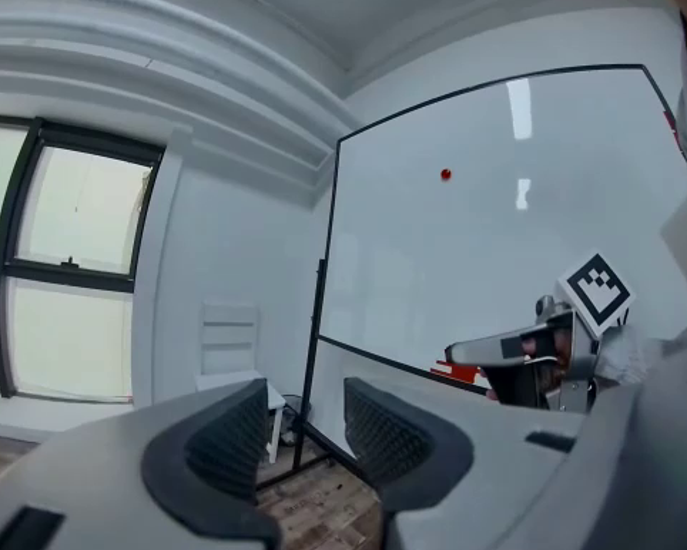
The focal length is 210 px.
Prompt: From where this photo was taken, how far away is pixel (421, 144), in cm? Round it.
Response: 68 cm

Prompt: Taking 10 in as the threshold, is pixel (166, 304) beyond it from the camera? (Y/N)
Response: Y

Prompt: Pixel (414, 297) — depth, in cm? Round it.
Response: 65 cm

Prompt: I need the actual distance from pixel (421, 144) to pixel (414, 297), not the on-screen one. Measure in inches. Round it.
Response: 20 in

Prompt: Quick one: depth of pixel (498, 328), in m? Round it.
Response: 0.49 m

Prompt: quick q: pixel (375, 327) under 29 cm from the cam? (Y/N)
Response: N

